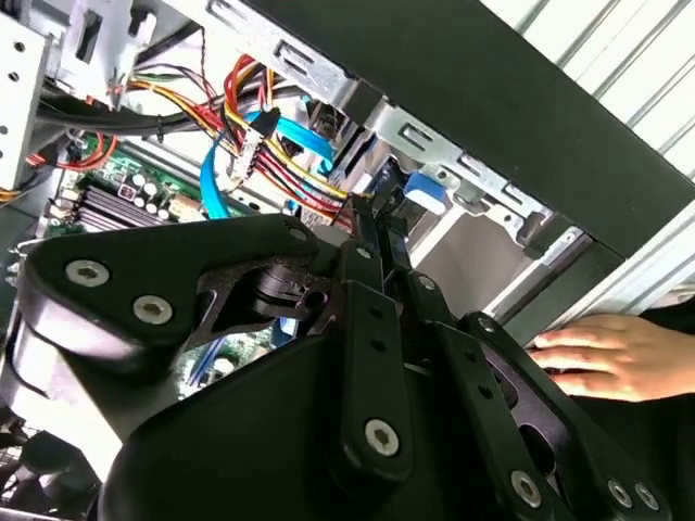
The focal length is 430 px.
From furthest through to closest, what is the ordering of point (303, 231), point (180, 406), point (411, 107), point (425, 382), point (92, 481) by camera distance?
point (92, 481), point (411, 107), point (303, 231), point (425, 382), point (180, 406)

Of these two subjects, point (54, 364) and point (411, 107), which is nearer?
point (54, 364)

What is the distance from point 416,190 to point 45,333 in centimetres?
12.9

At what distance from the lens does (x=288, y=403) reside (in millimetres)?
71

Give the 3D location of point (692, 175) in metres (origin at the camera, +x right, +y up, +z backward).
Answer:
(0.285, 0.068, -0.349)

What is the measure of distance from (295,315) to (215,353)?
33.4 cm

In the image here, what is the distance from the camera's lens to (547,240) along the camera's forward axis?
173 millimetres

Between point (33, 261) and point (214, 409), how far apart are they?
0.036 meters

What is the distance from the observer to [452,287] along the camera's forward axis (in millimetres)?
261

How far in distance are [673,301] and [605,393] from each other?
41.2 cm

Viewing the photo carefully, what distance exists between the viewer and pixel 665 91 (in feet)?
1.020

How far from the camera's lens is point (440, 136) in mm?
147

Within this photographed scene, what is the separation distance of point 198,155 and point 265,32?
20.7 centimetres

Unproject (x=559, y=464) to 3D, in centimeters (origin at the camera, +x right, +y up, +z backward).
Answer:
(4.6, -4.4, -9.0)

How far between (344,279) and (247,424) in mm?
49

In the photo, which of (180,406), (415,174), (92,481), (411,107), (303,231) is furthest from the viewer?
(92,481)

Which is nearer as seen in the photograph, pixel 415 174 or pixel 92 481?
pixel 415 174

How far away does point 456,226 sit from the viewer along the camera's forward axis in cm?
29.2

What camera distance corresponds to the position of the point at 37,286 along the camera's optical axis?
0.063 m

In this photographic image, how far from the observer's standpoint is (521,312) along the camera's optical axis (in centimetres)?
18.9

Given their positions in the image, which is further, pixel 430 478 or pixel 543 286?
pixel 543 286

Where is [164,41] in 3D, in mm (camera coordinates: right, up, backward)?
(-116, 139, -273)

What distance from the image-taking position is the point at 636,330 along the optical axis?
42.0 cm
